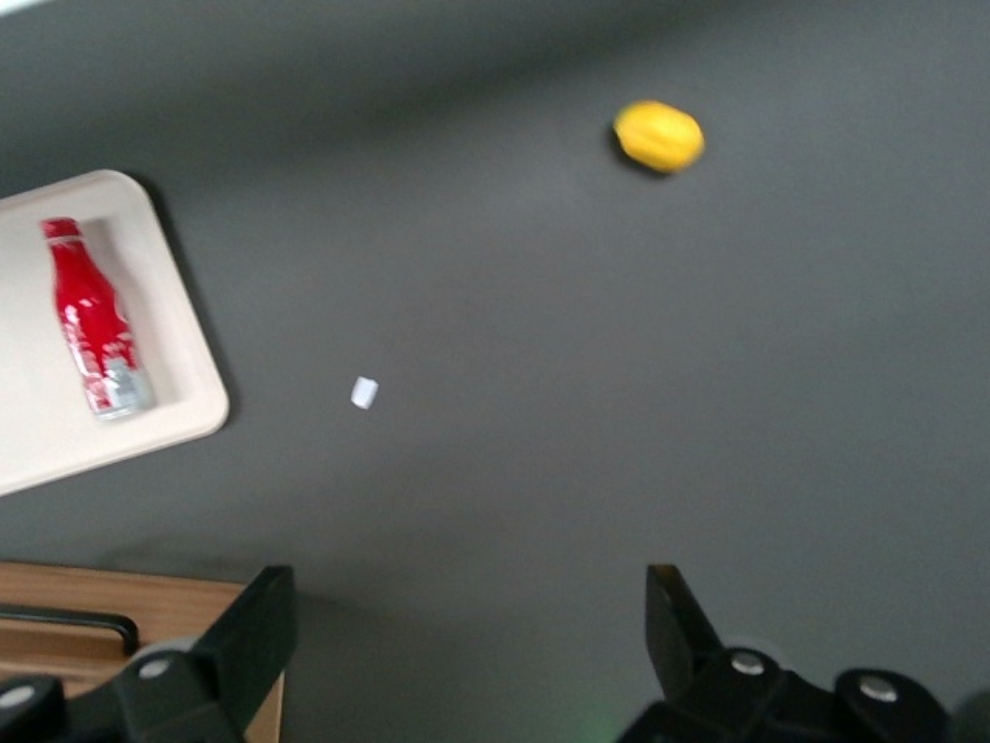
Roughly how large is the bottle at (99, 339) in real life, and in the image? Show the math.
True size ~ 19.1 cm
Opposite edges: (56, 219), (126, 414)
Size in the image = sqrt((126 - 56)**2 + (414 - 219)**2) = 207 px
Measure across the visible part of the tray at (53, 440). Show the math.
True size ~ 26.8 cm
Opposite edges: (38, 188), (118, 460)
Size in the image = sqrt((118 - 38)**2 + (460 - 188)**2) = 284 px
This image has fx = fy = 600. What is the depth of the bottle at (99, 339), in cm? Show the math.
Distance = focal length * true size / size in the image = 600 * 19.1 / 207 = 55.4 cm
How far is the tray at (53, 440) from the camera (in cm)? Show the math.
Distance = focal length * true size / size in the image = 600 * 26.8 / 284 = 56.6 cm
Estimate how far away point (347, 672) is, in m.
0.630
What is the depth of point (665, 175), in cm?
56.0
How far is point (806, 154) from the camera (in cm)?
55.8
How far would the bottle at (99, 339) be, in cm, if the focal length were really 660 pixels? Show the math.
Distance = focal length * true size / size in the image = 660 * 19.1 / 207 = 60.9 cm
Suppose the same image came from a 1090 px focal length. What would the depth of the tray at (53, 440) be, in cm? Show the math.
Distance = focal length * true size / size in the image = 1090 * 26.8 / 284 = 102.9 cm
